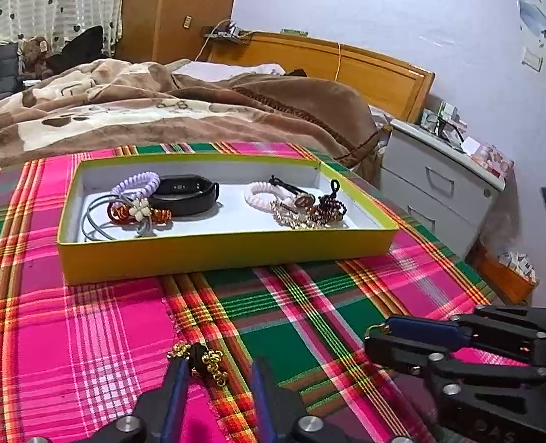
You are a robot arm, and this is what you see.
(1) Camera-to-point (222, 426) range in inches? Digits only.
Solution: 4.6
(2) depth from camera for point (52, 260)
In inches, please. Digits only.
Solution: 7.0
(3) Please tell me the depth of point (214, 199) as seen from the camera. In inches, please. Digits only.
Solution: 10.9
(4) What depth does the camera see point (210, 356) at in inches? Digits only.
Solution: 5.4
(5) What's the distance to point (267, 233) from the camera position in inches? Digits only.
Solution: 8.2
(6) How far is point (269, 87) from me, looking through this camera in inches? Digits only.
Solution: 40.2
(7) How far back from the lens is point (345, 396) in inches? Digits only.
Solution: 5.8
